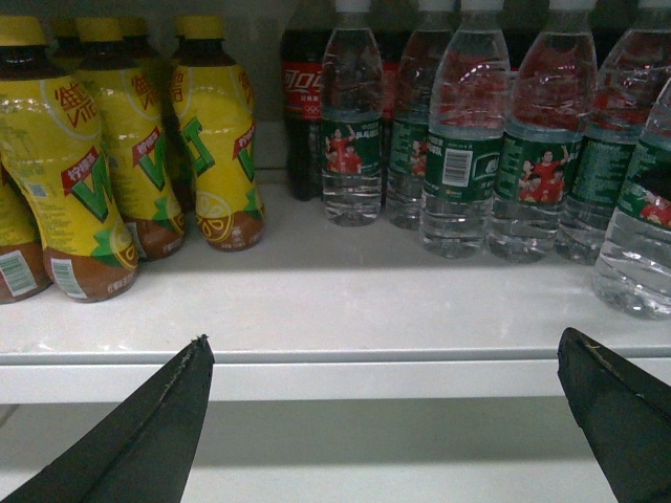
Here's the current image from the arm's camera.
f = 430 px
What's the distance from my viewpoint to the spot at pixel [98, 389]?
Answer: 0.288 meters.
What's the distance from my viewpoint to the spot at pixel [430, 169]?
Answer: 0.375 meters.
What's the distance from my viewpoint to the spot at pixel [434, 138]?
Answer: 0.360 meters.
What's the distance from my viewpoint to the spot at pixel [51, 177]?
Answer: 0.281 meters.
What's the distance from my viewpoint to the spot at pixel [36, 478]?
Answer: 0.062 meters.
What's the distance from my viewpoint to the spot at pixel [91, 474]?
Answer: 0.062 meters.
